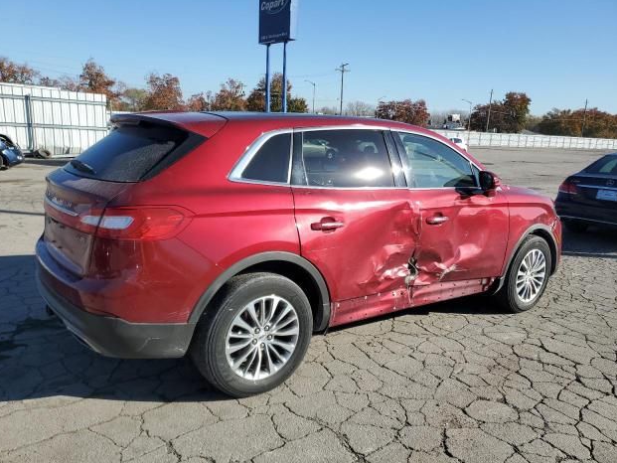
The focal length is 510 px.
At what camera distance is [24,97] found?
731 inches

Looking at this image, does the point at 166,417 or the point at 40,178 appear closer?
the point at 166,417

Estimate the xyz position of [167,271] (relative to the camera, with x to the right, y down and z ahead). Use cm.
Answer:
(-77, 22, 278)

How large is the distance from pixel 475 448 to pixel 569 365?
1.50 metres

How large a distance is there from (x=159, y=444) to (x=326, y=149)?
2135 mm

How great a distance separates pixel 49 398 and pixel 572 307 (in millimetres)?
4729

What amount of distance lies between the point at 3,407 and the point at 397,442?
231 centimetres

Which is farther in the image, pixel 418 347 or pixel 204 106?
pixel 204 106

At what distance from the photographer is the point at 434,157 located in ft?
13.9

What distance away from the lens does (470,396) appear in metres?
3.32

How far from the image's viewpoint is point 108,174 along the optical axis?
10.0 feet

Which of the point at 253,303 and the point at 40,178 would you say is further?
the point at 40,178

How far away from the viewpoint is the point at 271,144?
3.30 meters

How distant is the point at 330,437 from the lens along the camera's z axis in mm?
2837

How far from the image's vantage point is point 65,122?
19930 mm

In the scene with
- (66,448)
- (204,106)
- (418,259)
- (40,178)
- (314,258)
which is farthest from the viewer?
(204,106)

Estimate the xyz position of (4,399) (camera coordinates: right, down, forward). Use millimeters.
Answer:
(-1843, 1021, 3081)

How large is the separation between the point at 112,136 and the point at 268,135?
1110mm

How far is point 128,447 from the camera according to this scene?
2690mm

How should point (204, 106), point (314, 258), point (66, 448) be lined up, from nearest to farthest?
1. point (66, 448)
2. point (314, 258)
3. point (204, 106)

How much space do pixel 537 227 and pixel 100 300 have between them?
3.94m

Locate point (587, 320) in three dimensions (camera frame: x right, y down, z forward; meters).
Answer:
(2.63, 0.84, 4.77)

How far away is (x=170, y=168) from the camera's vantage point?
2.93 meters
